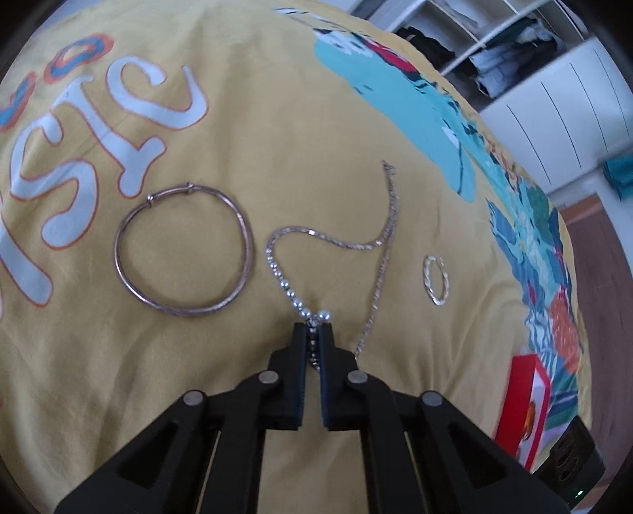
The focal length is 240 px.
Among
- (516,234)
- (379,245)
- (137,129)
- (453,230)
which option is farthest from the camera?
(516,234)

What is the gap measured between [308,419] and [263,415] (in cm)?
5.0

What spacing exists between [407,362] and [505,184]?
630 millimetres

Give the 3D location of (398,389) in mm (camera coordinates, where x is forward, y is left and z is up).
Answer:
(129, -52, -75)

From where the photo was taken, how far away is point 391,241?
161mm

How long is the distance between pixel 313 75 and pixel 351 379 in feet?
0.831

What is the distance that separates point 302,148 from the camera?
149mm

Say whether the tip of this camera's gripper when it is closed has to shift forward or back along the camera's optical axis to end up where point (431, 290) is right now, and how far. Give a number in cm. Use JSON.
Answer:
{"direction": "forward", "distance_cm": 3.7}

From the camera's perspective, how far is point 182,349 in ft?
0.282

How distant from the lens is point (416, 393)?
0.135 meters

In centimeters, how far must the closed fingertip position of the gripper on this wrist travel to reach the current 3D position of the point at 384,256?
6.6

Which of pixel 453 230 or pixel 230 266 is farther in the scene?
pixel 453 230

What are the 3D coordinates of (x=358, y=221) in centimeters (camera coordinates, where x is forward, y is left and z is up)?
(15.2, -2.9, 2.9)

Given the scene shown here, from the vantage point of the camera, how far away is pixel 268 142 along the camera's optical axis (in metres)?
0.138

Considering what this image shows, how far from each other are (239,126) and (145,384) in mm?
151

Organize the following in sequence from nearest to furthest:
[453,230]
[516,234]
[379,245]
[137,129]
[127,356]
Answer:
1. [127,356]
2. [137,129]
3. [379,245]
4. [453,230]
5. [516,234]

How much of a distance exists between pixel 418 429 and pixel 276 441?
0.067 metres

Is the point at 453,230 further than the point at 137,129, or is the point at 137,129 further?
the point at 453,230

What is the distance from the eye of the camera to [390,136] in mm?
206

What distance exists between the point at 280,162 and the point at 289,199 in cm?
2.7

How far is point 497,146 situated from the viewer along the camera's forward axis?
26.48 inches

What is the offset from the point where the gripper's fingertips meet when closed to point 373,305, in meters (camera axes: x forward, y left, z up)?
(0.008, -0.036, 0.012)

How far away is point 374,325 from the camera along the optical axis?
0.134 m

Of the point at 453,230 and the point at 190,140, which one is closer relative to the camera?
the point at 190,140

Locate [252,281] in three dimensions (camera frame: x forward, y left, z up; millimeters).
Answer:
(111, 29, -7)

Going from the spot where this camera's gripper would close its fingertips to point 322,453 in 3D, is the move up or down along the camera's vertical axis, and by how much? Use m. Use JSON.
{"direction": "down", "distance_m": 0.060}

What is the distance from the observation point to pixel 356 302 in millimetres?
133
